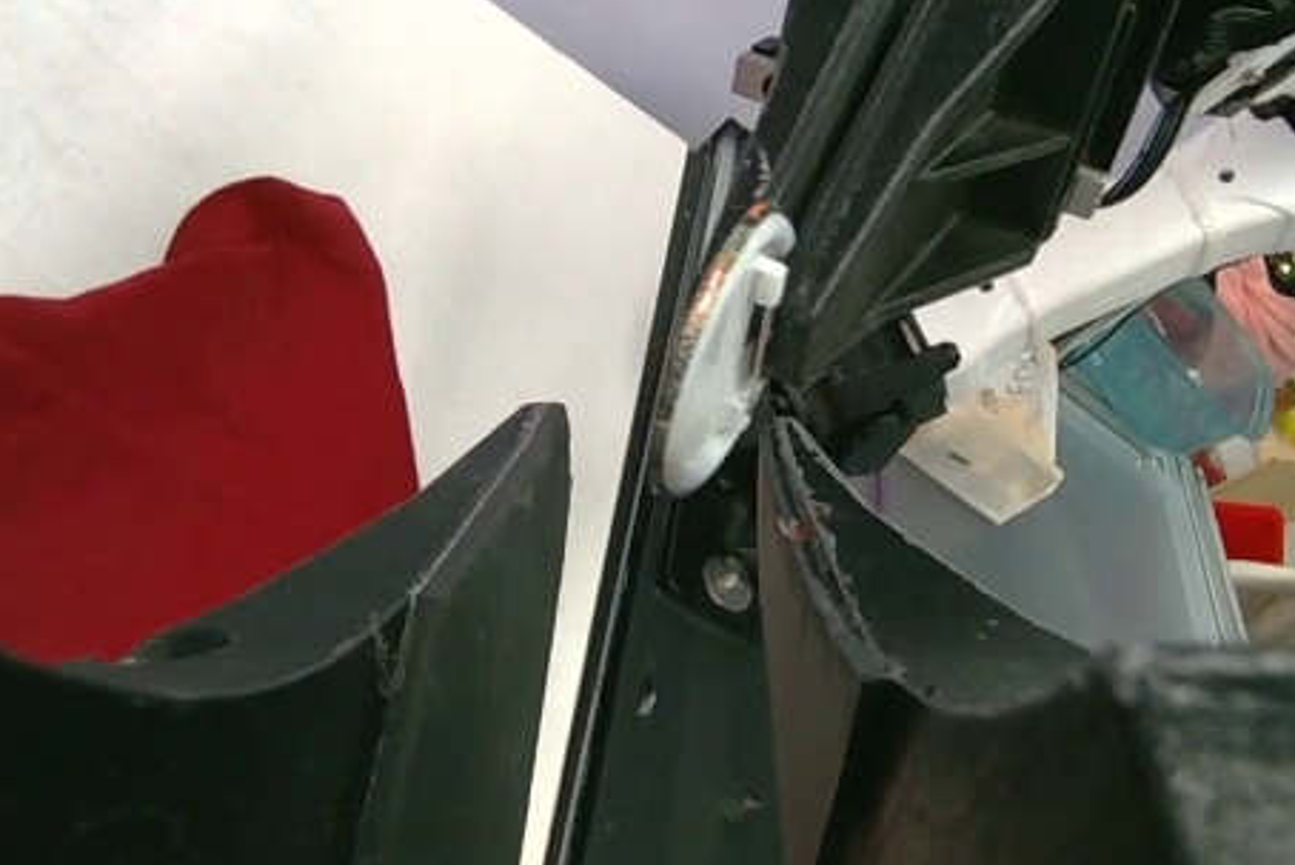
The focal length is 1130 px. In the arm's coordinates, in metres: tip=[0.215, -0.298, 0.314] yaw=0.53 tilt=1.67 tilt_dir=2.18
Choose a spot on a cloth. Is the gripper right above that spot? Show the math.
Cloth: pixel (69, 475)
Going straight down, the gripper lands at: (658, 438)
Offset right in the picture ≈ -0.052 m
Offset up in the picture ≈ 0.142 m, after correcting for the viewing angle (in raw pixels, the point is below the landing spot)
Picture right, in the arm's axes = (cos(yaw), sin(yaw)) = (cos(0.53), sin(0.53)) = (0.863, 0.506)
Picture up, in the arm's axes = (-sin(yaw), cos(yaw)) = (-0.506, 0.863)
Move = offset right × picture right + offset up × picture up = -0.052 × (0.863, 0.506) + 0.142 × (-0.506, 0.863) = (-0.117, 0.096) m
Goal = tip + move = (0.215, -0.298) + (-0.117, 0.096) = (0.098, -0.202) m
Distance to move = √((-0.117)² + 0.096²) = 0.151 m
Lined up (within 0.02 m)? 0.151 ≥ 0.02, so no
